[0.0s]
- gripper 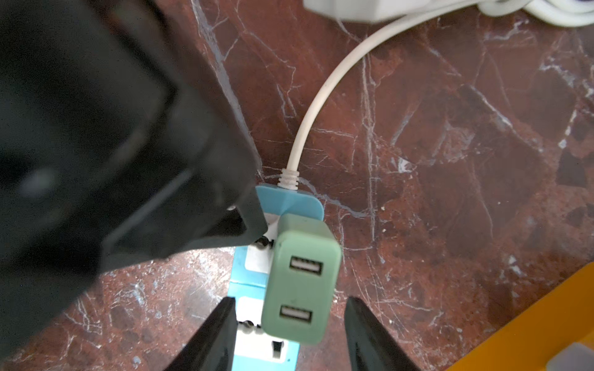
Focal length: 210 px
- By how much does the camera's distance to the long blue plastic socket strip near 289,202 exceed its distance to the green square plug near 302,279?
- 0.045 meters
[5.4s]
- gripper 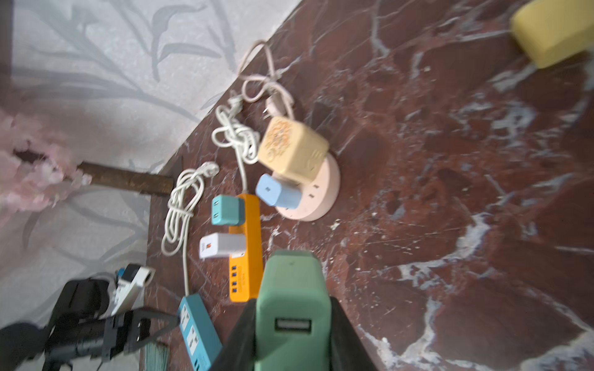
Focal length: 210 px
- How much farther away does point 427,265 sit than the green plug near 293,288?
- 0.127 meters
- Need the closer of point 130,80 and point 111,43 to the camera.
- Point 111,43
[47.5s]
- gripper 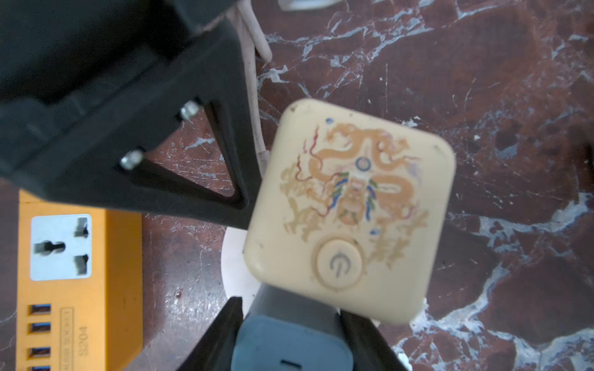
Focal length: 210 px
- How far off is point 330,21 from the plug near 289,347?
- 0.193 meters
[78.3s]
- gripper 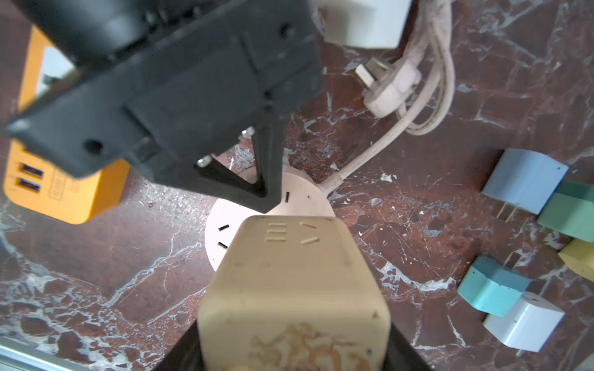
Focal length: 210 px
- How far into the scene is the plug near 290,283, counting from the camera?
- 0.063 meters
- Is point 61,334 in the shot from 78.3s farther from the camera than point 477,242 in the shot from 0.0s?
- Yes
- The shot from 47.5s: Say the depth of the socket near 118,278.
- 0.127 meters
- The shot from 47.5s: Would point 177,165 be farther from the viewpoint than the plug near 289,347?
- Yes
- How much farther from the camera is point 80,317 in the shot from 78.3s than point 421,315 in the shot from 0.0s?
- 0.031 meters
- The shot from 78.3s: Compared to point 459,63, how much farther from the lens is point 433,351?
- 0.083 meters
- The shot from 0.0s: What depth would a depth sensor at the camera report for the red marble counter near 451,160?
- 0.155 meters
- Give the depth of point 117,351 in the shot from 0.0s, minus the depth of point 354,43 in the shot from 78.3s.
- 0.058 meters
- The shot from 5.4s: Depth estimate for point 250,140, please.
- 0.365 meters
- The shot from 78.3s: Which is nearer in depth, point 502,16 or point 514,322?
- Point 502,16
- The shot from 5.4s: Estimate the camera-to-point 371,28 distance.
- 0.286 meters
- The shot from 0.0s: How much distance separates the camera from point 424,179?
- 0.155 meters
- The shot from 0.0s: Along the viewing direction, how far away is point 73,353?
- 0.156 meters
